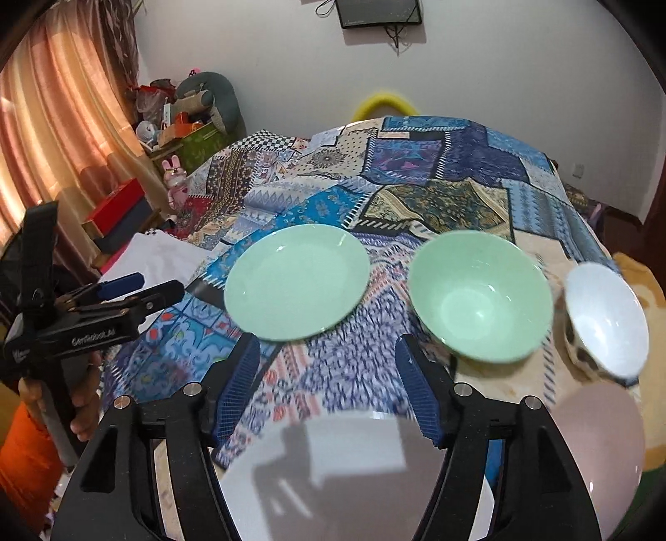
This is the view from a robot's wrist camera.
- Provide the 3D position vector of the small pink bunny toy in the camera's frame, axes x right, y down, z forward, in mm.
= -565, -338, 822
